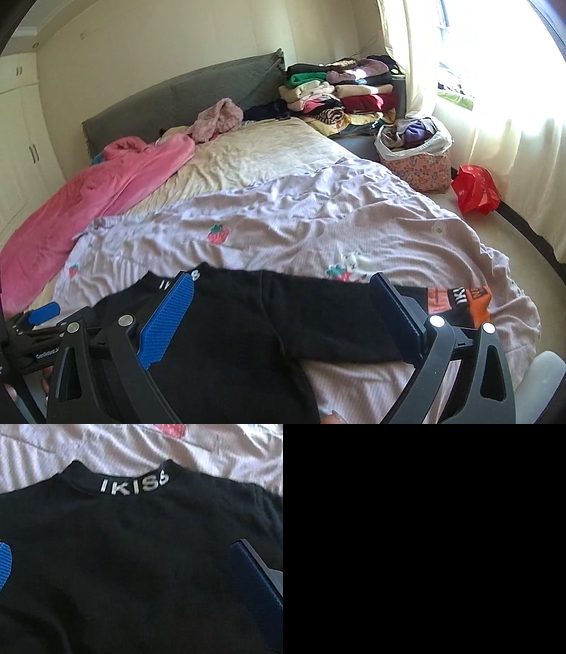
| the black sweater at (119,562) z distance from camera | 11 inches |
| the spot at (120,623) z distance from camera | 10 inches |
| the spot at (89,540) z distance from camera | 12 inches |
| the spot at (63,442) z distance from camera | 14 inches |
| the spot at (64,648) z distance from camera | 10 inches |
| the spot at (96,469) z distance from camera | 14 inches |
